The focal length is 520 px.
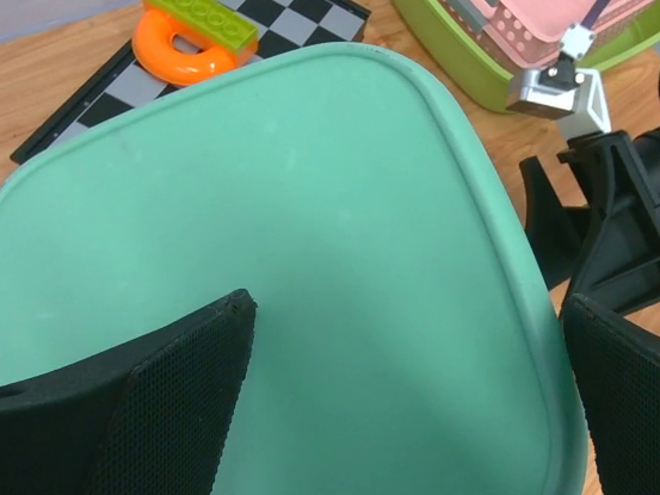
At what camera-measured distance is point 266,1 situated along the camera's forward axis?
0.517m

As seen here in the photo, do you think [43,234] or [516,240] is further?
[43,234]

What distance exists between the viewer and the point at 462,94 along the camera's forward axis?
56.0 cm

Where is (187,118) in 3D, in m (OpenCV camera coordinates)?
(-0.044, -0.041, 0.172)

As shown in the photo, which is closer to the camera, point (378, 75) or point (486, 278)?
point (486, 278)

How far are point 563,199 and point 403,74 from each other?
1.447 feet

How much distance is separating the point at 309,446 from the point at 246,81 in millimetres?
112

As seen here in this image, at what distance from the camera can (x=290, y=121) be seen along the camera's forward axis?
160mm

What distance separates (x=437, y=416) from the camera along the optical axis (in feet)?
0.428

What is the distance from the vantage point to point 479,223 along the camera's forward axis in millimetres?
136

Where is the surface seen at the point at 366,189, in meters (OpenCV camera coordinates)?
(0.011, -0.017, 0.148)

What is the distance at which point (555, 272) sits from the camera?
38.4 centimetres

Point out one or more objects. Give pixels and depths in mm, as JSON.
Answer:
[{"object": "flat closed face upward", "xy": [253, 186], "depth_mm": 159}]

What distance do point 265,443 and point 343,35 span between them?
458mm

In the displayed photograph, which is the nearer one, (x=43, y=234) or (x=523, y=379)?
(x=523, y=379)

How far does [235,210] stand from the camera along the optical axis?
0.159 metres

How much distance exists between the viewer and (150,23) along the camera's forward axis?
463 millimetres

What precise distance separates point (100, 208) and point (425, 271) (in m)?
0.106
